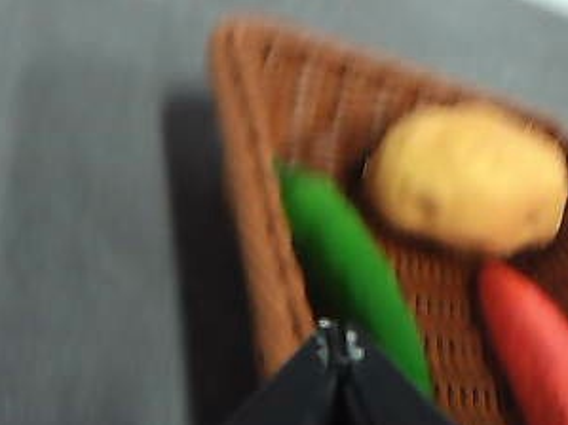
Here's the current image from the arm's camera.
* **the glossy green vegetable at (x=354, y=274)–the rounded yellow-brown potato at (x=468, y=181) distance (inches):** 3.0
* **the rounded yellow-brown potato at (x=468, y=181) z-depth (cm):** 34.6
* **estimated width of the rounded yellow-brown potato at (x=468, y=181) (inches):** 3.5
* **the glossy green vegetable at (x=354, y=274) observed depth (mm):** 294
